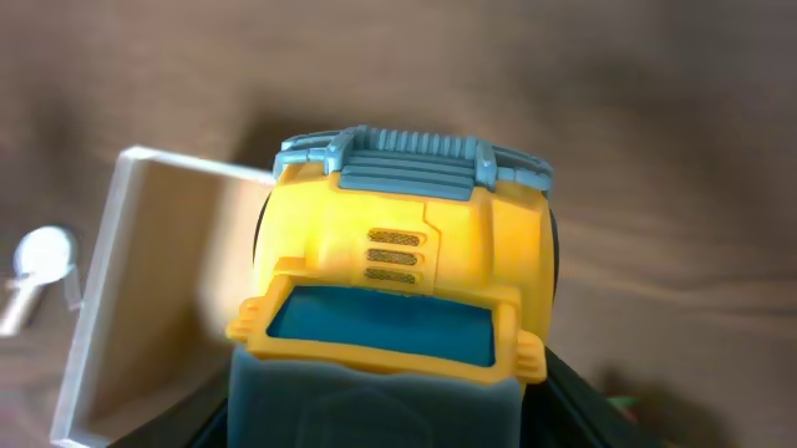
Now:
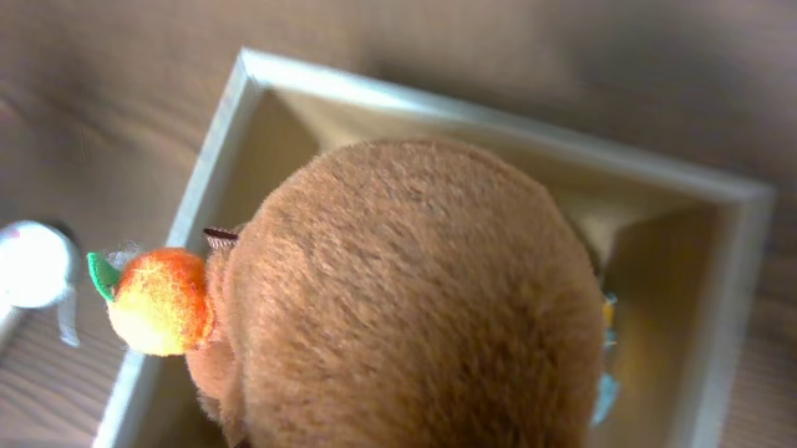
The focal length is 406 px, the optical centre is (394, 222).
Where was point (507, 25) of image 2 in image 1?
[367, 62]
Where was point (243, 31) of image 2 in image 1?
[180, 76]
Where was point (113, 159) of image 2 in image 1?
[95, 176]
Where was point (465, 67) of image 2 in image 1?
[336, 96]
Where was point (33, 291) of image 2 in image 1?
[47, 272]
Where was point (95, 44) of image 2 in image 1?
[77, 90]
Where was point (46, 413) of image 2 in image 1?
[63, 355]
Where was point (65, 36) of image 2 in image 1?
[56, 85]
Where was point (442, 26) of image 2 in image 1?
[320, 65]
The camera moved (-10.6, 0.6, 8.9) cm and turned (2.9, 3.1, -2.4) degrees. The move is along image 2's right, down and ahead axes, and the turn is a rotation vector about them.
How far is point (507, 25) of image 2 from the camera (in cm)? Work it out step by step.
In image 1: (367, 62)
Lens distortion: small
Corrected for the turn = (367, 62) rotated by (-2.9, -3.1, 2.4) degrees = (352, 83)
Shift in x = 352 - 507 = -155 px
Pixels from centre = 352 - 394 = -42 px
Depth = (focal length × move right - pixels from centre × move ahead) / shift = (406 × (-10.6) - (-42) × 8.9) / (-155) = (-4303.6 - (-373.8)) / (-155) = -3929.8 / (-155) = 25.4 cm
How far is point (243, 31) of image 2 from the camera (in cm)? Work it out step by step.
In image 1: (180, 76)
Lens distortion: small
Corrected for the turn = (180, 76) rotated by (-2.9, -3.1, 2.4) degrees = (161, 85)
Shift in x = 161 - 243 = -82 px
Pixels from centre = 161 - 394 = -233 px
Depth = (focal length × move right - pixels from centre × move ahead) / shift = (406 × (-10.6) - (-233) × 8.9) / (-82) = (-4303.6 - (-2073.7)) / (-82) = -2229.9 / (-82) = 27.2 cm
